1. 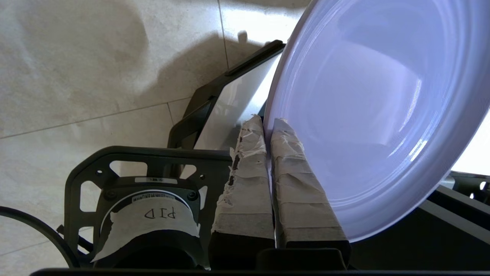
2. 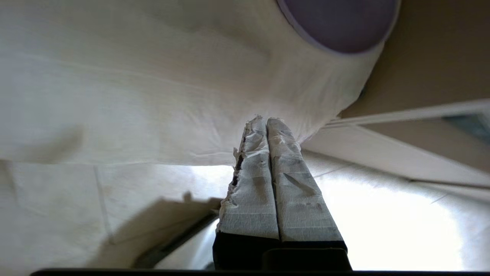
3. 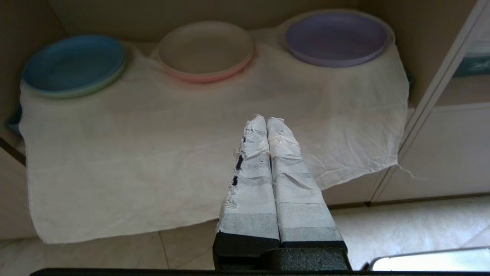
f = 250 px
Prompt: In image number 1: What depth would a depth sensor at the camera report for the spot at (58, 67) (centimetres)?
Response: The depth is 56.1 cm.

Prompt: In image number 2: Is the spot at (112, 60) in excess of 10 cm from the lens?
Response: yes

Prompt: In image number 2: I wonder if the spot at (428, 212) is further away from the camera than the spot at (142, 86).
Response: yes

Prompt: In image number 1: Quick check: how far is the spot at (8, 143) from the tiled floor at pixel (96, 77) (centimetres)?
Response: Close to 26.4 cm.

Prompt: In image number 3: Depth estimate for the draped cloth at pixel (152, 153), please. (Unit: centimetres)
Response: The camera is 44.2 cm from the draped cloth at pixel (152, 153).

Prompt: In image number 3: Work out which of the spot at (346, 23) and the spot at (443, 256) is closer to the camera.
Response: The spot at (443, 256).

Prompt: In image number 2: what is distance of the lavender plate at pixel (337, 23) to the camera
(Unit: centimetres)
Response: 32.4 cm or so.

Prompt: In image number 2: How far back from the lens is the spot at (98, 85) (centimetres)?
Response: Maybe 26.8 cm.

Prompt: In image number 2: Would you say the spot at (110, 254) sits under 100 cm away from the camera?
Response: yes

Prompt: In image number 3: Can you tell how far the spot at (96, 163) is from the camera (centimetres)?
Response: Maybe 43.9 cm.

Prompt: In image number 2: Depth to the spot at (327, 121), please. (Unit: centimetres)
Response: About 41.0 cm.

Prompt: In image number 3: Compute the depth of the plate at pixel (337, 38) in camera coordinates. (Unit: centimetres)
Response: About 53.5 cm from the camera.

